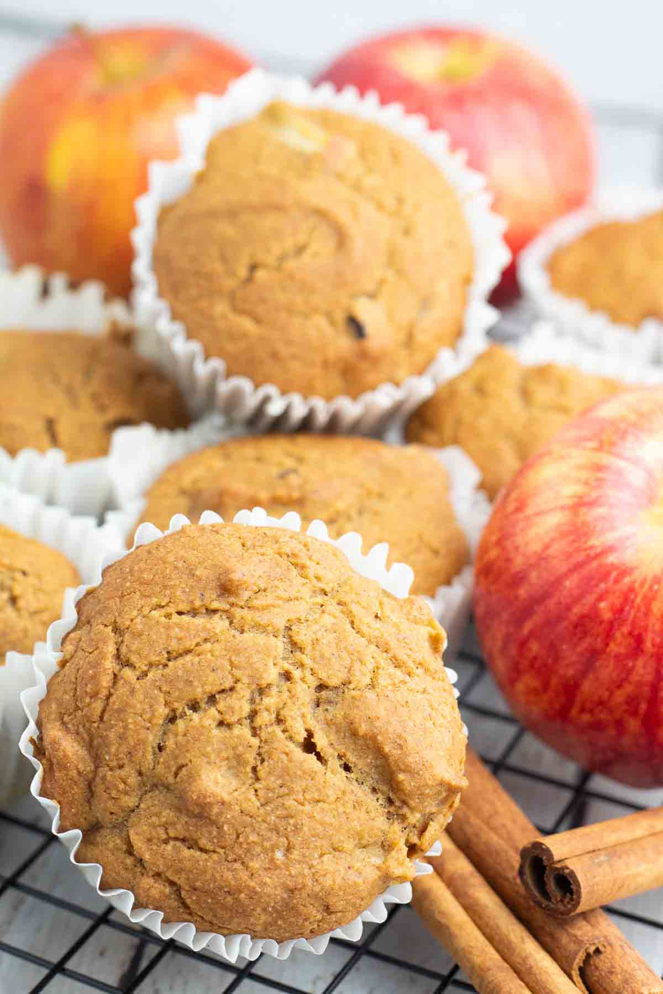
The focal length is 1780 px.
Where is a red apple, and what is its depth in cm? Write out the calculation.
Location: (488, 116)
Endpoints: (385, 35), (588, 196)
Span in the image = √((588 - 385)² + (196 - 35)²) = 259 px
Physical span ≈ 7.1 cm
Distance = focal length · physical span / span in the image = 1780 · 7.1 / 259 = 48.8 cm
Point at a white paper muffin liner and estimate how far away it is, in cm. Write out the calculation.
Location: (70, 838)
Endpoints: (190, 945), (242, 512)
Span in the image = √((242 - 190)² + (945 - 512)²) = 436 px
Physical span ≈ 6.9 cm
Distance = focal length · physical span / span in the image = 1780 · 6.9 / 436 = 28.2 cm
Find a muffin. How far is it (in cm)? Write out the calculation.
Location: (250, 733)
Endpoints: (70, 631), (435, 837)
Span in the image = √((435 - 70)² + (837 - 631)²) = 419 px
Physical span ≈ 6.3 cm
Distance = focal length · physical span / span in the image = 1780 · 6.3 / 419 = 26.8 cm
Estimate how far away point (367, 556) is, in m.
0.299
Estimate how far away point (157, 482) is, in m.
0.352
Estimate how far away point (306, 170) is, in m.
0.355
